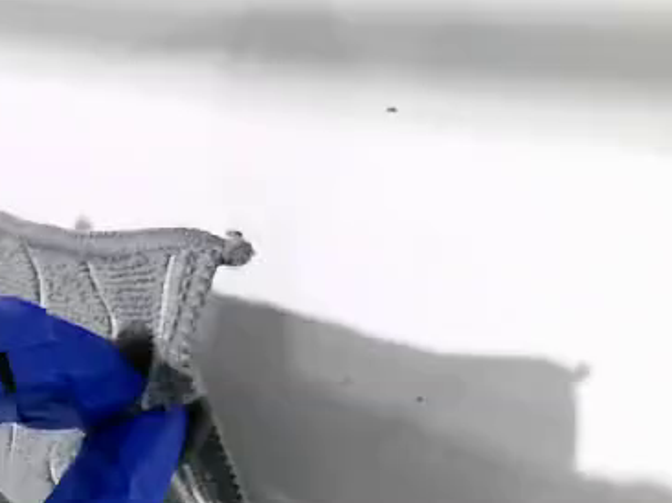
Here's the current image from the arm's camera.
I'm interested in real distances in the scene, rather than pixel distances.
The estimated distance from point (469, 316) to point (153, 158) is 106 millimetres.
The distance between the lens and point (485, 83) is 198 millimetres.
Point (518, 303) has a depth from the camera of 192 millimetres.
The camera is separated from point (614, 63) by 184 millimetres.
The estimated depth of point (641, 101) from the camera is 181 millimetres.
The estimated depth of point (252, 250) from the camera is 228 millimetres.
